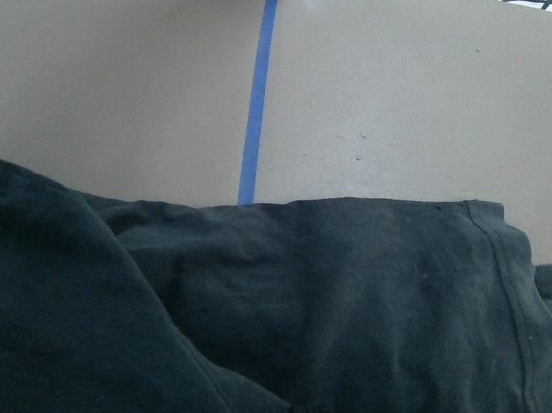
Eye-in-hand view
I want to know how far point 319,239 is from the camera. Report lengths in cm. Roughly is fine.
25cm
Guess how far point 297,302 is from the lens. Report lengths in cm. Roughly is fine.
23cm
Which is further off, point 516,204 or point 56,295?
point 516,204
